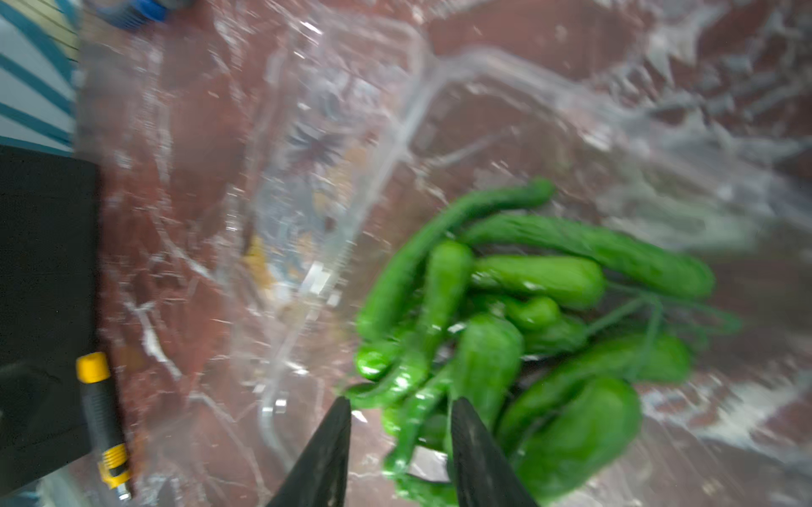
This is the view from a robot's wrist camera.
Operator: Given the wrist camera frame, should the end effector be moved up or down to point directly at the container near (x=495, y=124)?
Robot: up
Operator: Is the pepper near (x=675, y=273) at a distance of less than 6 centimeters from the tips of the gripper fingers? Yes or no?
Robot: No
Operator: Forward distance along the gripper's axis, fingertips to the container (cm)? Leave out the unit.
Robot: 8.6
Operator: Does the container appear on the right-hand side relative to the gripper? Yes or no?
Robot: Yes
